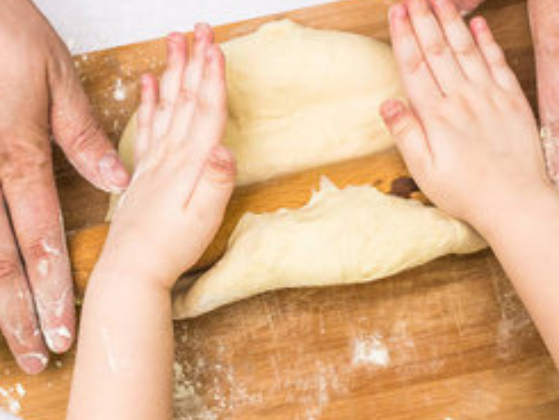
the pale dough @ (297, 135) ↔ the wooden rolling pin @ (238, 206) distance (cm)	4.5
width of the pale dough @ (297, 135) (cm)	12.0
